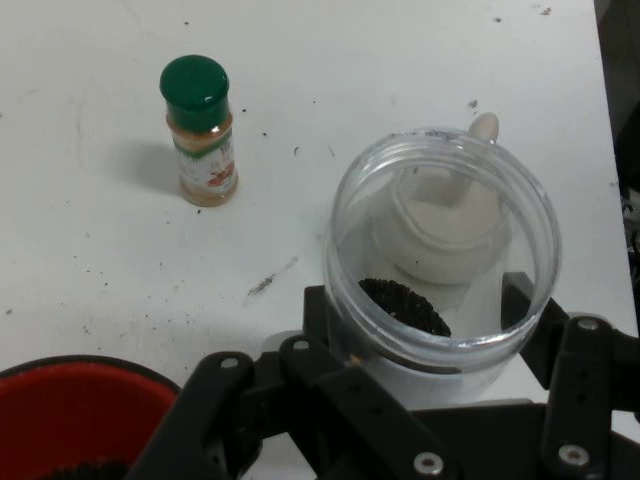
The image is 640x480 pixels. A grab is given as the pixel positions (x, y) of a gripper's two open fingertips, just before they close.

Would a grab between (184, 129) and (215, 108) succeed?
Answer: No

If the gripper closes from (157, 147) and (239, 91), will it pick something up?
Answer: Yes

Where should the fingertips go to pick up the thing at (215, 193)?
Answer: [[146, 121], [250, 111]]

